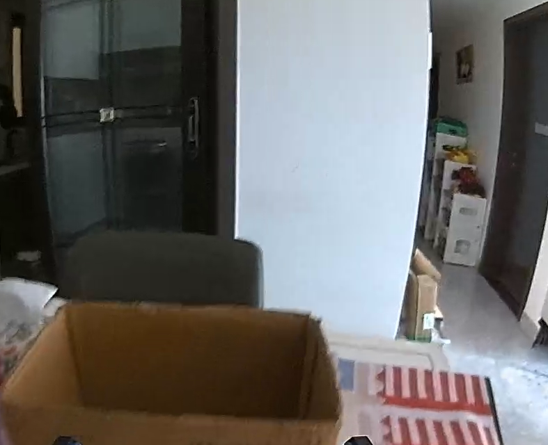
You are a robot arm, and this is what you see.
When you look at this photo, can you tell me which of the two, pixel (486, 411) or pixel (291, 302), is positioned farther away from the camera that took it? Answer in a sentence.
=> Pixel (291, 302) is further away.
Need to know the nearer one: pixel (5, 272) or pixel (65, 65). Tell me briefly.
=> Should be pixel (65, 65).
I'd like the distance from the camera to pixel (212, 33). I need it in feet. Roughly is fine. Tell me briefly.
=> 4 feet.
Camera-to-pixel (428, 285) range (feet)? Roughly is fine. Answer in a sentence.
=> I'd say 5 feet.
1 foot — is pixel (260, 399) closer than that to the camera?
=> nope
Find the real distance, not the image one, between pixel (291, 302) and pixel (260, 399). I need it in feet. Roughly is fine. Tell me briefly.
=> About 4 feet apart.
